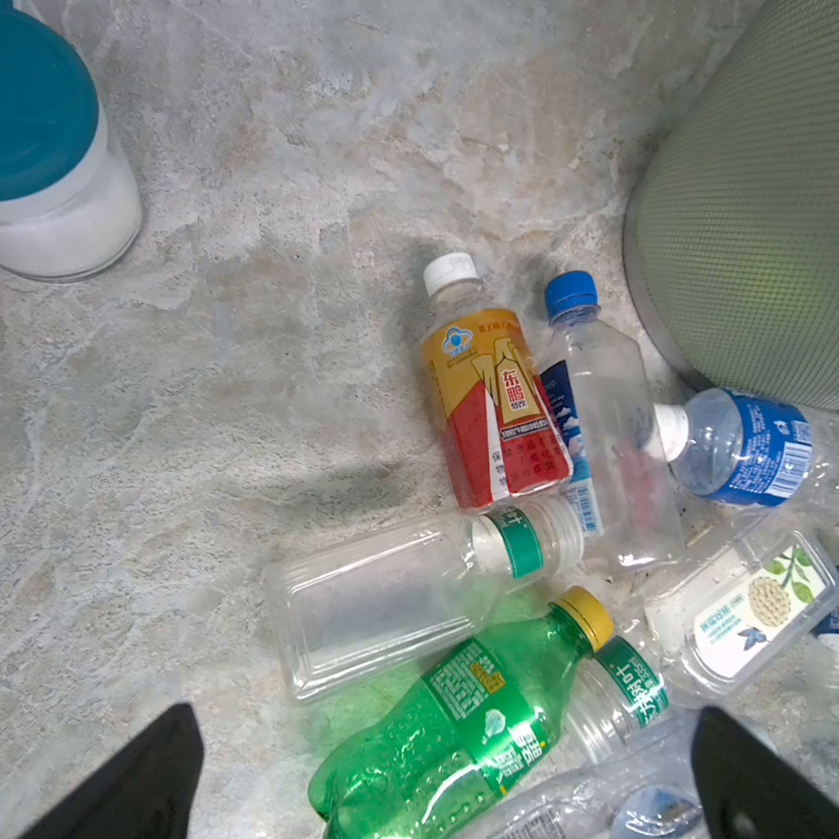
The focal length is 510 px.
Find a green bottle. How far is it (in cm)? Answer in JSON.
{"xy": [433, 765], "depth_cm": 22.2}
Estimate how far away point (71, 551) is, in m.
0.25
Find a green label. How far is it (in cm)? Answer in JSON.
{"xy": [493, 717], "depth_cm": 22.7}
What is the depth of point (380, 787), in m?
0.22
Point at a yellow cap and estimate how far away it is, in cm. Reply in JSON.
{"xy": [580, 605], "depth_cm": 26.4}
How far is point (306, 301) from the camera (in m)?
0.30
